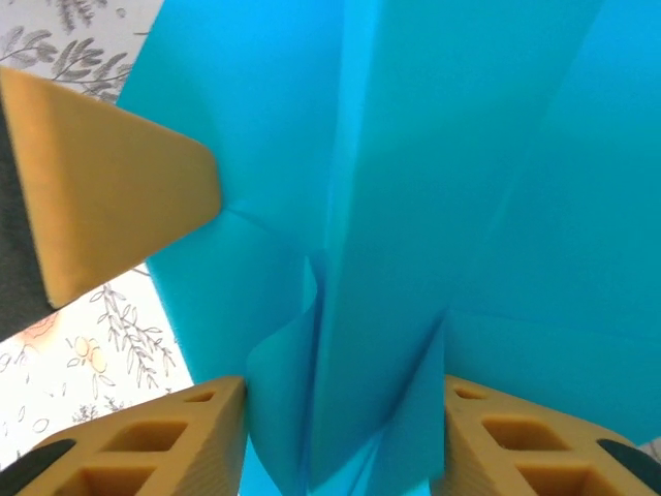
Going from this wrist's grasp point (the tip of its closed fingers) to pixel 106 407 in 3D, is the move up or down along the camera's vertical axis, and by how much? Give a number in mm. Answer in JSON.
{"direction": "down", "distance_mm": 26}

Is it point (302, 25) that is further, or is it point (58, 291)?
point (302, 25)

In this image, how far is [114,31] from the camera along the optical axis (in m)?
0.143

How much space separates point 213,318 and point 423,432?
0.052 meters

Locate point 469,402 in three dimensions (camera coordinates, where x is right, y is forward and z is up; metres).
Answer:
(0.026, 0.076, -0.029)

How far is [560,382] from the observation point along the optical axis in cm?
8.8

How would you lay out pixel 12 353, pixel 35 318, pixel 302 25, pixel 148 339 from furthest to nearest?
pixel 12 353, pixel 148 339, pixel 302 25, pixel 35 318

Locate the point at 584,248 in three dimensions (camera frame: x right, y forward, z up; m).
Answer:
(0.054, 0.087, 0.000)

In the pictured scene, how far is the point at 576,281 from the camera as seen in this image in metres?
0.088

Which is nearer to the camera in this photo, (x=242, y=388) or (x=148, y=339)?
(x=242, y=388)

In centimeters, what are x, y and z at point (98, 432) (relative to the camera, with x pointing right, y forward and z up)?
(-3.9, 6.7, -3.1)

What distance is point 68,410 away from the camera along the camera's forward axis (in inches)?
6.36

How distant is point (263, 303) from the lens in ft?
0.308

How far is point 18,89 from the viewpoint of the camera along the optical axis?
5.6cm

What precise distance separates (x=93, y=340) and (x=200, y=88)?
11.4cm

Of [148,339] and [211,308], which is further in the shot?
[148,339]

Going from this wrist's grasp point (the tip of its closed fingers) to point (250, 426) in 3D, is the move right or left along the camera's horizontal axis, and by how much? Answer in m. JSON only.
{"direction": "left", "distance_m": 0.019}

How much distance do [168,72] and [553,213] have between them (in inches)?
3.49

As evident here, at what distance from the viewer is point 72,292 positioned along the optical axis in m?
0.061

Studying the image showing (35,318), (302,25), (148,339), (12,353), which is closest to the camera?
(35,318)

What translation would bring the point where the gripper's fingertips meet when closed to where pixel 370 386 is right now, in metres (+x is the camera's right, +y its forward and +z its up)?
(0.008, 0.000, 0.002)

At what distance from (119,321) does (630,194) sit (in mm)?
158

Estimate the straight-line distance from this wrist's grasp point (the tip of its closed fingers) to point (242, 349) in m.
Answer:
0.024

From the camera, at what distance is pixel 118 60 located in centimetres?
14.3

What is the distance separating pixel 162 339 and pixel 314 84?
0.100 m

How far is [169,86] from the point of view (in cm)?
8.7
